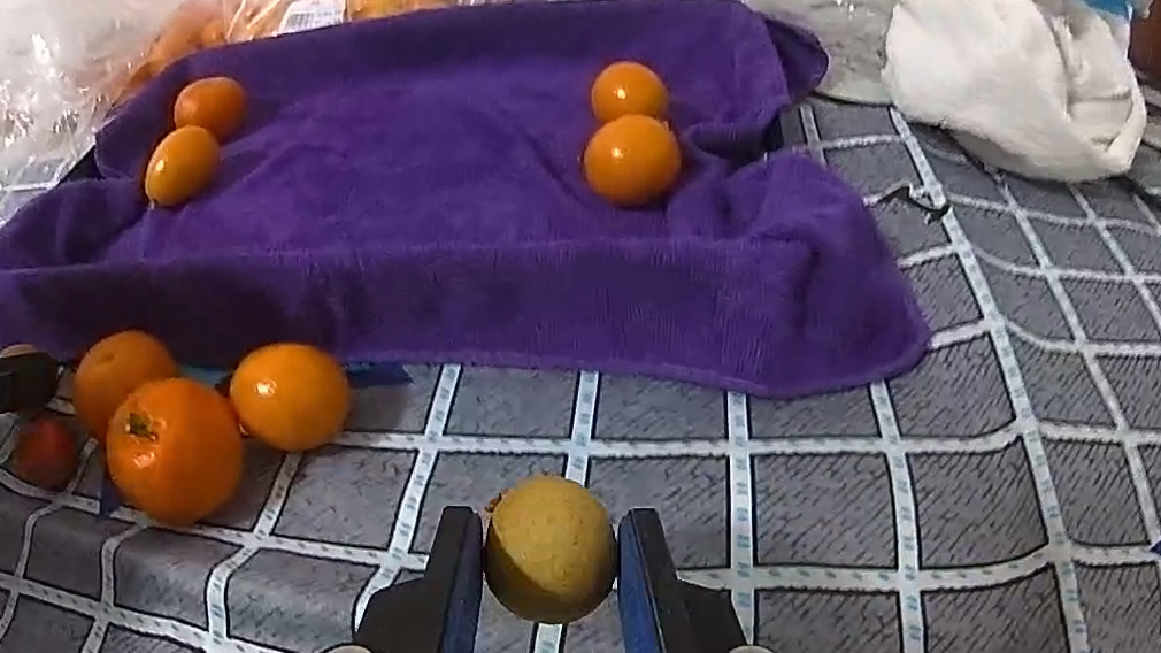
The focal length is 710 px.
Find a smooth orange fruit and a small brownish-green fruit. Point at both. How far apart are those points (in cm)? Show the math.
Smooth orange fruit: at (174, 437), depth ≈ 16.8 cm
Small brownish-green fruit: at (550, 551), depth ≈ 10.5 cm
Difference in the image plane ≈ 10.0 cm
Depth difference = 16.8 − 10.5 = 6.3 cm
Distance = √(difference in the image plane² + depth difference²) = √(10.0² + 6.3²) = 11.8 cm
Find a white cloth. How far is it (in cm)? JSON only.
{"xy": [997, 58], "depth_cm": 22.5}
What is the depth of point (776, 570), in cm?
15.4
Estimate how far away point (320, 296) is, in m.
0.207
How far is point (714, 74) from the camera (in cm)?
30.6
